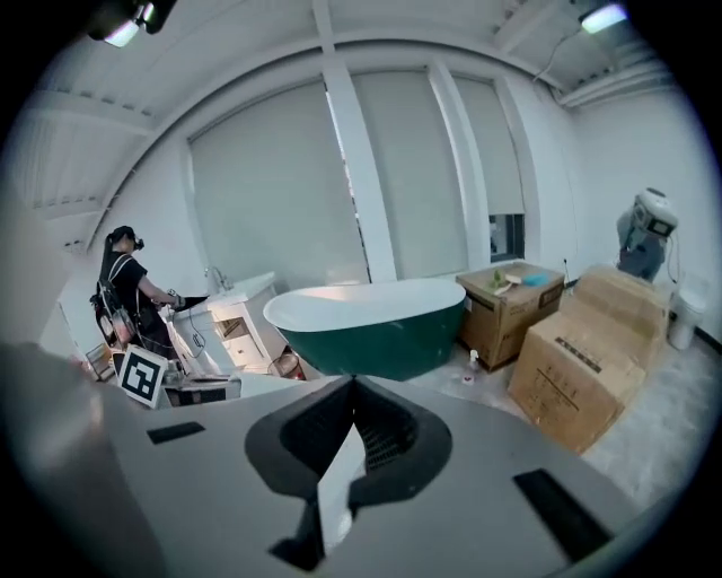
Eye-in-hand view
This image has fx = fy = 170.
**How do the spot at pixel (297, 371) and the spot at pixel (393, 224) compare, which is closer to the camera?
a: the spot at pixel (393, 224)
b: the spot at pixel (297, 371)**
b

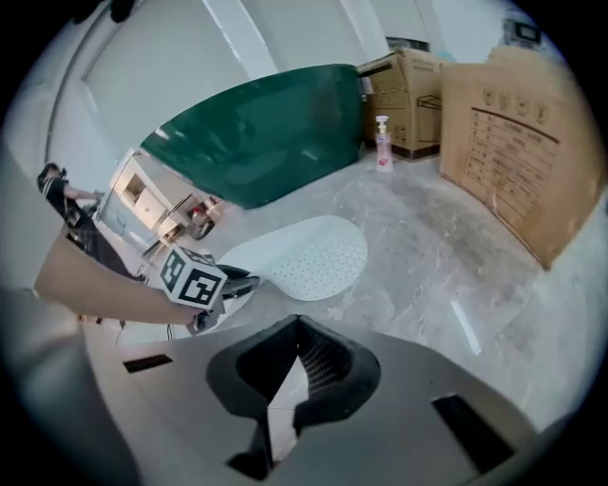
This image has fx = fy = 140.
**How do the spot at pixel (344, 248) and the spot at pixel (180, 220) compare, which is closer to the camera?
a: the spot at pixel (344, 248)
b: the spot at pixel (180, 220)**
a

